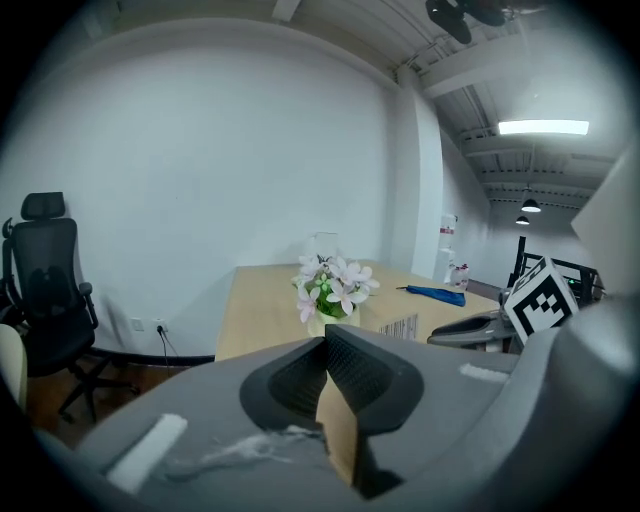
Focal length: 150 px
Input: Which is closer to where the photo was taken from, the spot at (437,292) or the spot at (204,267)?
Output: The spot at (437,292)
Input: Would the spot at (269,143) be farther from the viewpoint than the spot at (425,319)? Reply YES or NO.
Output: YES
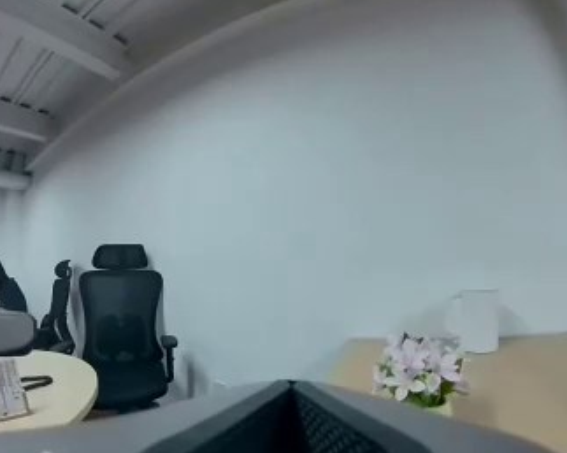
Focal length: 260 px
Input: Which is closer to where the photo was taken from, the spot at (213,381) or the spot at (522,211)?
Output: The spot at (522,211)
Input: Would the spot at (183,122) be farther from the viewpoint than the spot at (146,348)? Reply YES or NO.
Output: YES
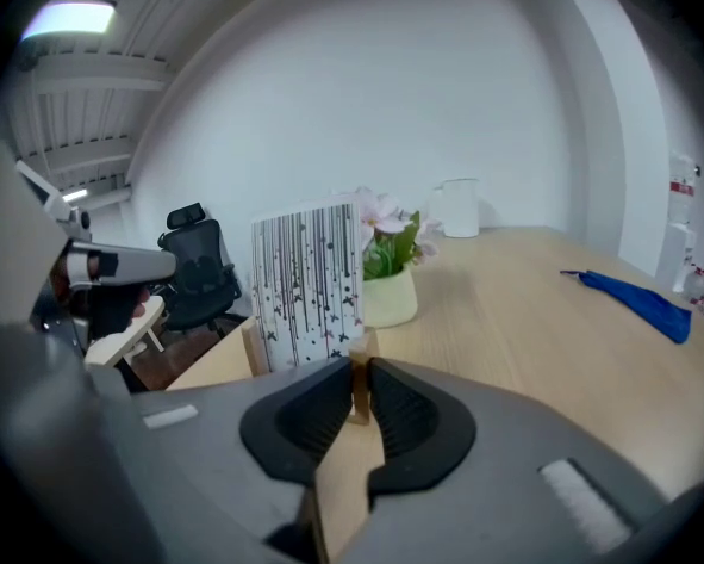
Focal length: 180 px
Input: Which is closer to where the photo was taken from, the spot at (288,118) or the spot at (321,236)?
Output: The spot at (321,236)
Input: Would the spot at (224,198) be farther from the viewpoint than the spot at (230,161)? Reply YES or NO.
Output: YES
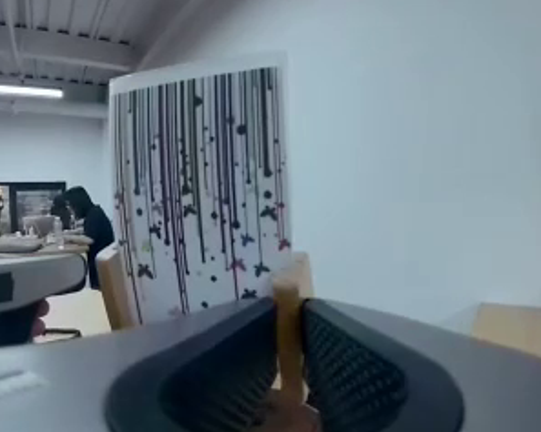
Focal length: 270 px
Input: Which is closer to where the photo was taken from, the spot at (481,214) or the spot at (408,216)?
Output: The spot at (481,214)
Input: Would the spot at (328,48) be farther from the viewpoint than the spot at (485,104)? Reply YES or NO.
Output: YES
